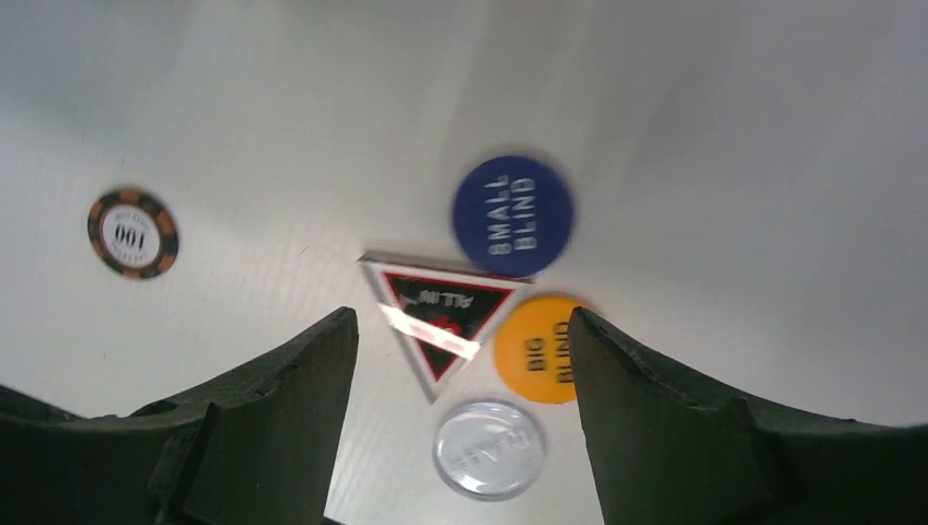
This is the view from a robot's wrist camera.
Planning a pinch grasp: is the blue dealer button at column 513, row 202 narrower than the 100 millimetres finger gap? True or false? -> True.
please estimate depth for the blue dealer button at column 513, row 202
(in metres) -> Roughly 0.181 metres.
